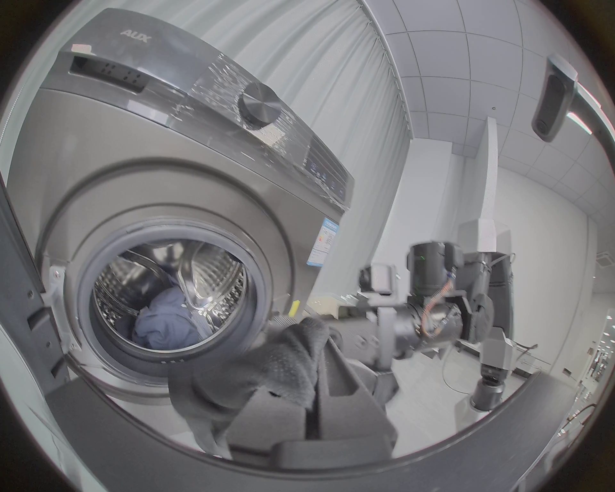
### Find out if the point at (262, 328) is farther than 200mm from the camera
Yes.

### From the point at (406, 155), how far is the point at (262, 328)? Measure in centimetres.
About 299.1cm.

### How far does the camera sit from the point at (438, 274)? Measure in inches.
That's 5.7in.

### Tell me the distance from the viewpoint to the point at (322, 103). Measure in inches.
Approximately 32.6in.

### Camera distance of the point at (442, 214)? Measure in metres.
Looks like 1.851m.

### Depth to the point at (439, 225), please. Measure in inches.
Roughly 73.4in.

